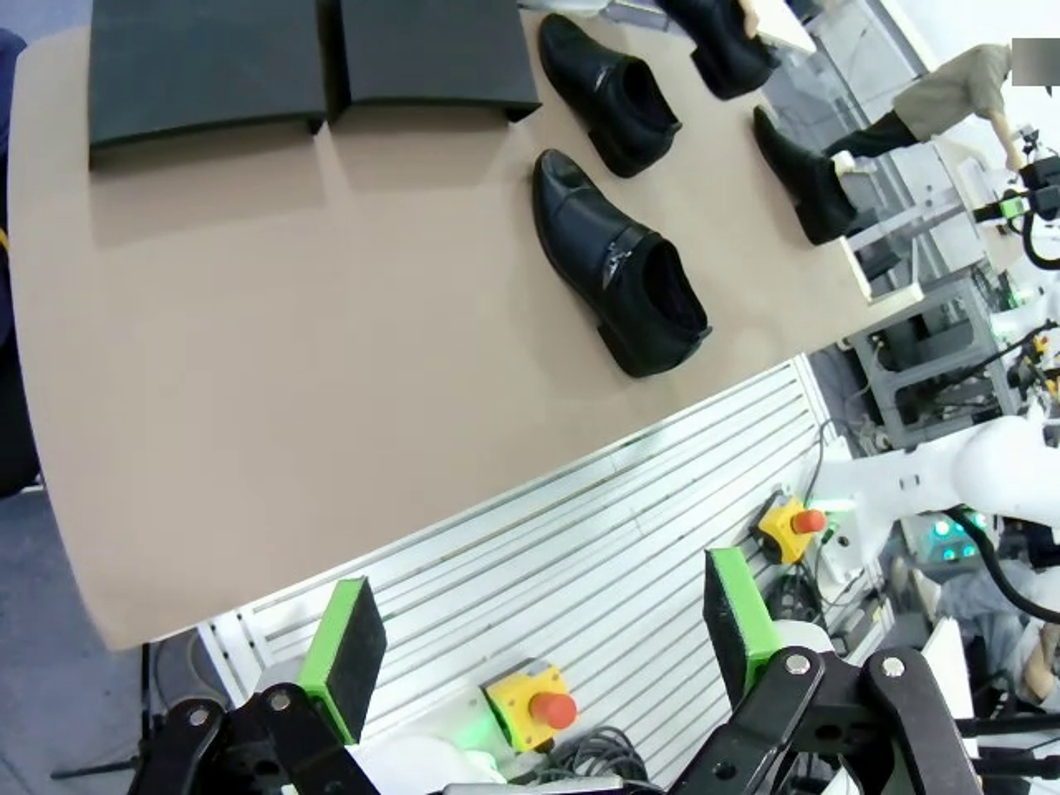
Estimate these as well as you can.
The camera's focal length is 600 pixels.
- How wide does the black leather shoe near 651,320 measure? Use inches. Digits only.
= 4.1
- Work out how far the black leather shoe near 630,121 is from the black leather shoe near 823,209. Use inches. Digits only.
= 17.1
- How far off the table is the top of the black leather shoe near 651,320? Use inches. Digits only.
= 3.6
